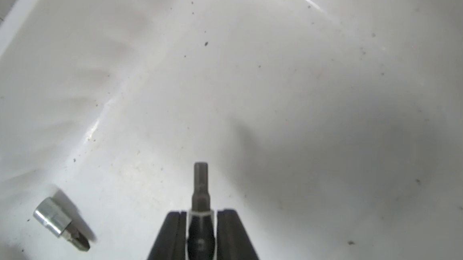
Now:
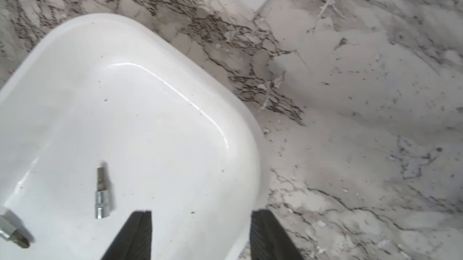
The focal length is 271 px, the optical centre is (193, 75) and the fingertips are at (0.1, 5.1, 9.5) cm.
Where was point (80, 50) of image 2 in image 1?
out of view
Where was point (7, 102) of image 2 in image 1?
[39, 10]
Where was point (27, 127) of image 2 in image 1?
[76, 68]
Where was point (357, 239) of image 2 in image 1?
out of view
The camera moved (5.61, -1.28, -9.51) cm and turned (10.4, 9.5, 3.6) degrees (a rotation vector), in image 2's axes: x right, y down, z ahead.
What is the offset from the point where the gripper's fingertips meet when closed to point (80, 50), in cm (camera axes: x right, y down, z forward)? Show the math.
In image 1: out of view, so can't triangulate
Depth by eye ≈ 20.1 cm
Right of the camera ≈ -8.4 cm
Down from the camera ≈ -1.7 cm
Offset = (right, down, depth) - fingertips = (-8.4, -1.7, 20.1) - (0.1, 5.1, 9.5) = (-8.5, -6.8, 10.6) cm
Between the fingers? no
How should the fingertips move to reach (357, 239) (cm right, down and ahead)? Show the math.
In image 1: out of view, so can't triangulate
Depth by eye ≈ 20.3 cm
Right of the camera ≈ 12.3 cm
Down from the camera ≈ 11.5 cm
Offset = (right, down, depth) - fingertips = (12.3, 11.5, 20.3) - (0.1, 5.1, 9.5) = (12.2, 6.4, 10.8) cm
Between the fingers? no
